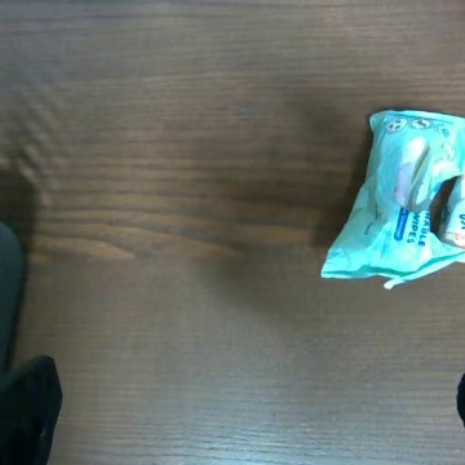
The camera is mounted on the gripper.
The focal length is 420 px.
* **the teal packet at column 386, row 246 offset from gripper (L/R):** right 0.071 m
* **TCP to the teal packet at column 386, row 246 along tool axis:** 0.129 m
